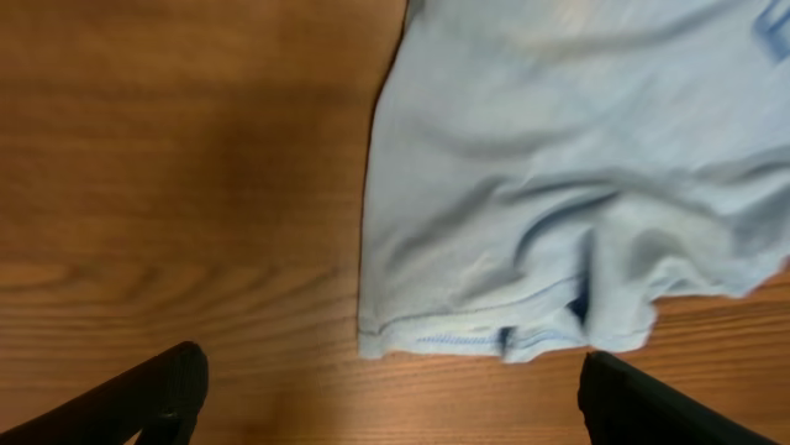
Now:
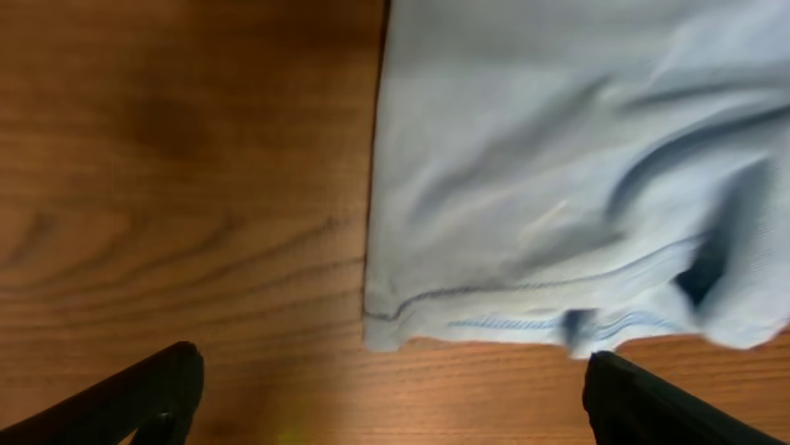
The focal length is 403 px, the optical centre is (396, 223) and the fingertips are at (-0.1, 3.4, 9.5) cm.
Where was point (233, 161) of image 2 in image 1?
[275, 232]
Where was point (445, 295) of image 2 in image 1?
[412, 318]
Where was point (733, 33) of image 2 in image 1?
[567, 156]
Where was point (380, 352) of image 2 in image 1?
[370, 361]
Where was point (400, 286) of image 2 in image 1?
[382, 312]
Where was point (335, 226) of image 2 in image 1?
[338, 273]
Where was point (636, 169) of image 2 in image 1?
[528, 233]
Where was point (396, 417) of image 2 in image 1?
[385, 417]
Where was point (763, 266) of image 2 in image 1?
[606, 293]
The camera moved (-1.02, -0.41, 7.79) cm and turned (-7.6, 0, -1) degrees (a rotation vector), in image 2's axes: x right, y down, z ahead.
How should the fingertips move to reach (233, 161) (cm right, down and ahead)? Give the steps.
Match in image 1: (275, 232)
Lens distortion: small
Without the rotation = (275, 232) rotated by (7.6, 0, 1) degrees = (275, 176)
Disparity in x = 275 - 233 = 42 px
Pixels from centre = 275 - 396 = -121 px
Depth = (focal length · move right - pixels from centre · move ahead) / disparity = (403 · (-1.02) - (-121) · 7.79) / 42 = (-411.06 - (-942.59)) / 42 = 531.53 / 42 = 12.7 cm
Right of the camera = (x - centre x) · depth / focal length = (233 - 396) · 12.7 / 403 = -5.1 cm
Down from the camera = (y - centre y) · depth / focal length = (161 - 223) · 12.7 / 403 = -2.0 cm
From the fingertips = (right, down, depth) - fingertips = (-5.1, -2.0, 12.7) - (-0.1, 3.4, 9.5) = (-5.0, -5.4, 3.2) cm
Between the fingers? no
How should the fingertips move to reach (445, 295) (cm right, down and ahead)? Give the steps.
Match in image 1: (412, 318)
Lens distortion: small
Without the rotation = (412, 318) rotated by (7.6, 0, 1) degrees = (410, 263)
Disparity in x = 410 - 445 = -35 px
Pixels from centre = 410 - 396 = 14 px
Depth = (focal length · move right - pixels from centre · move ahead) / disparity = (403 · (-1.02) - 14 · 7.79) / (-35) = (-411.06 - 109.06) / (-35) = -520.12 / (-35) = 14.9 cm
Right of the camera = (x - centre x) · depth / focal length = (445 - 396) · 14.9 / 403 = 1.8 cm
Down from the camera = (y - centre y) · depth / focal length = (295 - 223) · 14.9 / 403 = 2.7 cm
From the fingertips = (right, down, depth) - fingertips = (1.8, 2.7, 14.9) - (-0.1, 3.4, 9.5) = (1.9, -0.7, 5.4) cm
Between the fingers? no
